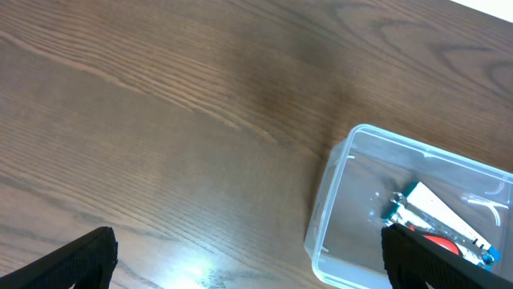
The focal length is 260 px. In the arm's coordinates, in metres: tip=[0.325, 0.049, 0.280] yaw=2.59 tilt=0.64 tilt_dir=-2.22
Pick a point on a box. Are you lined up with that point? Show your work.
Box: at (378, 160)
Going straight down, the gripper lands at: (242, 204)
Gap right in the image ≈ 0.207 m
Gap up in the image ≈ 0.066 m
Image right, in the arm's axes = (cos(yaw), sin(yaw)) = (cos(2.59), sin(2.59)) = (-0.852, 0.524)
Image up, in the arm's axes = (-sin(yaw), cos(yaw)) = (-0.524, -0.852)
Move = gap right · image right + gap up · image up = 0.207 · (-0.852, 0.524) + 0.066 · (-0.524, -0.852) = (-0.211, 0.052) m
Target = tip + move = (0.325, 0.049) + (-0.211, 0.052) = (0.114, 0.101) m
Distance to move = √((-0.211)² + 0.052²) = 0.217 m
Lined up (within 0.02 m)? 0.217 ≥ 0.02, so no
